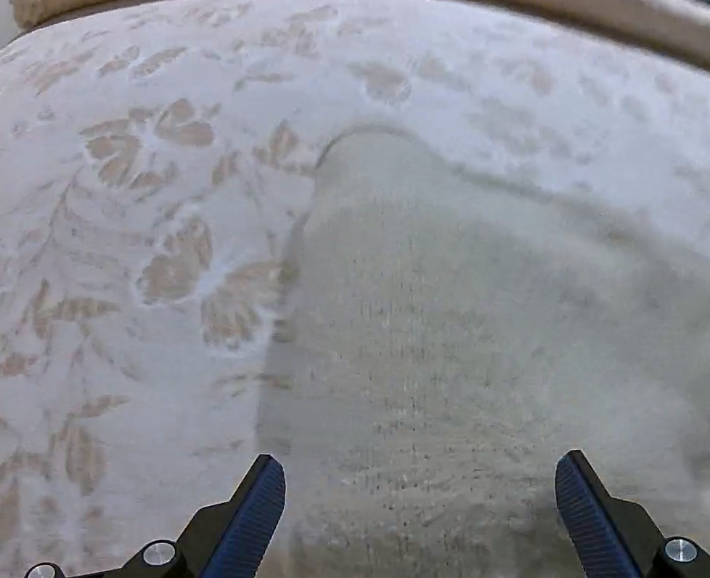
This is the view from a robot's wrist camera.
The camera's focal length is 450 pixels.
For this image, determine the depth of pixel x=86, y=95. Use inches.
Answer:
roughly 15.3 in
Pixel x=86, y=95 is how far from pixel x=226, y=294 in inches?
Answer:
roughly 13.4 in
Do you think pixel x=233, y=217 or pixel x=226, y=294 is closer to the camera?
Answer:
pixel x=226, y=294
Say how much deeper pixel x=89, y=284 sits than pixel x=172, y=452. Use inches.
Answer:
roughly 2.2 in
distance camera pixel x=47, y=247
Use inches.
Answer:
roughly 10.6 in
